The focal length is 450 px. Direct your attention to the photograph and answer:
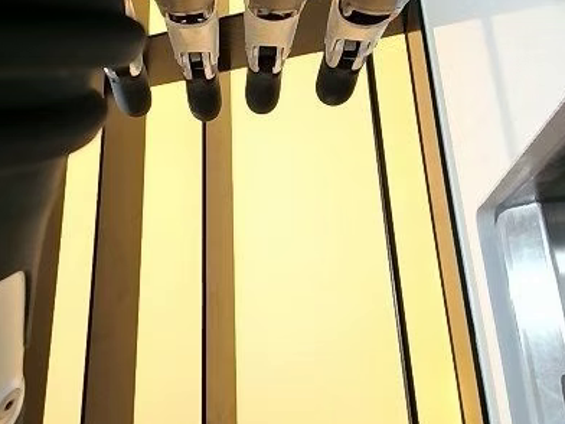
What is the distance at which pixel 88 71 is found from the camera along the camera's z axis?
1.91 inches

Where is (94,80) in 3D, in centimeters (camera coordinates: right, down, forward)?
(-2.2, -1.5, 5.0)

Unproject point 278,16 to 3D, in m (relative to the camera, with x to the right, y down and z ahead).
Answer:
(-0.001, -0.051, 0.124)

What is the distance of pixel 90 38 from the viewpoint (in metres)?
0.047

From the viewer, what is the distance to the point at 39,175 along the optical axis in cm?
4.8

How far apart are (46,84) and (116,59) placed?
0.011m

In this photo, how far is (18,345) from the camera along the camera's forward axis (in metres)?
0.060

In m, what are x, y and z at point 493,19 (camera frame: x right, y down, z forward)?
(0.104, -0.097, 0.258)

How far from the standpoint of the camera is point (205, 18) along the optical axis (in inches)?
5.01

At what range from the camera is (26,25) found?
0.135 ft

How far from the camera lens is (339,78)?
0.509ft

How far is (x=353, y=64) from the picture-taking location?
15.0cm

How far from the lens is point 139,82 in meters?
0.152

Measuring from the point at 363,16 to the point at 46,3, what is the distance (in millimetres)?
88
